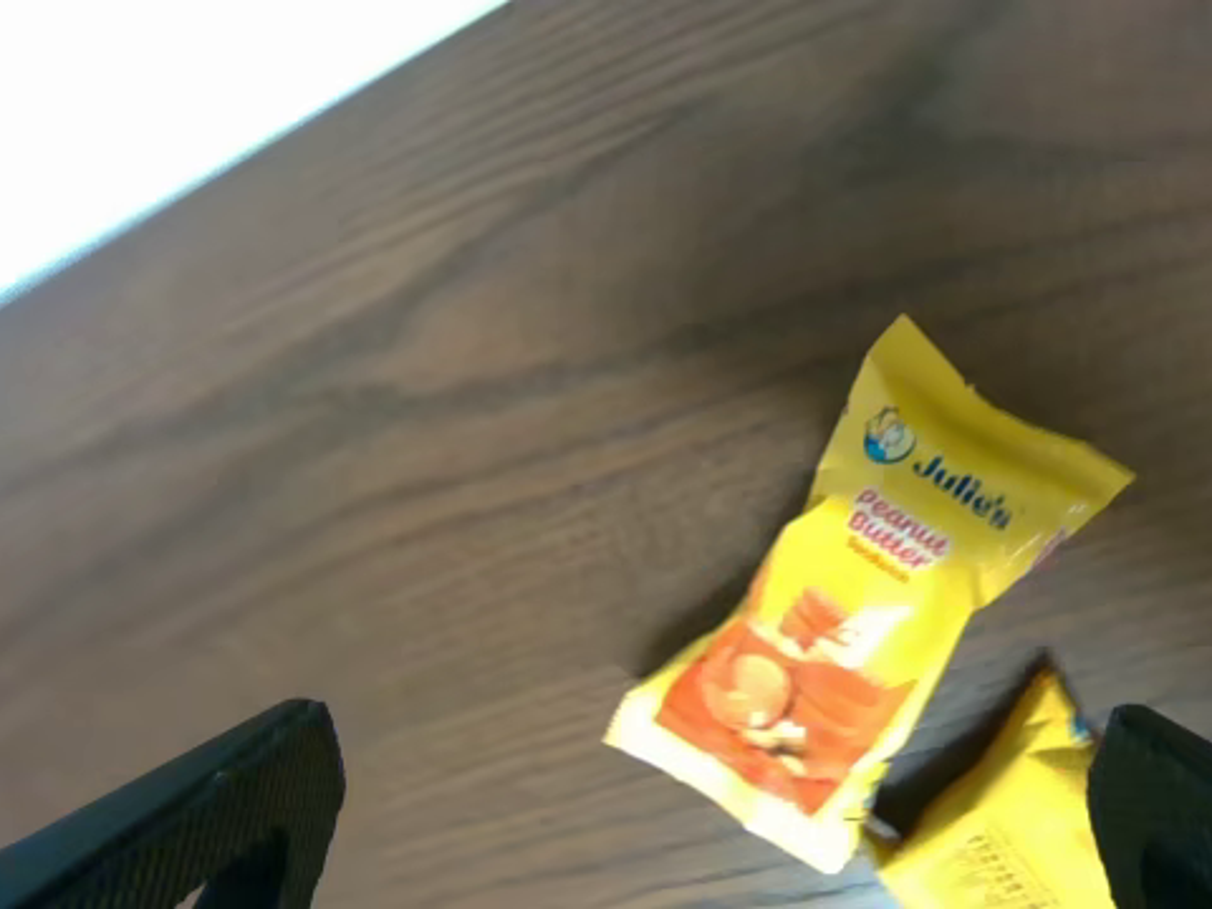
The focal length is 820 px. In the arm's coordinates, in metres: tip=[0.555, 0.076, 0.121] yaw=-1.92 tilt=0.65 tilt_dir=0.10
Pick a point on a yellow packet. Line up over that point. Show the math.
Yellow packet: pixel (771, 718)
Spot straight below the gripper: (834, 655)
Gap right in the picture ≈ -0.015 m
Gap up in the picture ≈ -0.016 m
Picture right, in the arm's axes = (cos(yaw), sin(yaw)) = (cos(-1.92), sin(-1.92)) = (-0.342, -0.940)
Picture up, in the arm's axes = (-sin(yaw), cos(yaw)) = (0.940, -0.342)
Move = gap right * picture right + gap up * picture up = -0.015 * (-0.342, -0.940) + (-0.016) * (0.940, -0.342) = (-0.010, 0.020) m
Target = tip + move = (0.555, 0.076) + (-0.010, 0.020) = (0.545, 0.096) m
Length of the move = sqrt((-0.010)^2 + 0.020^2) = 0.022 m
Lined up to begin with (within 0.02 m)? 0.022 >= 0.02, so no
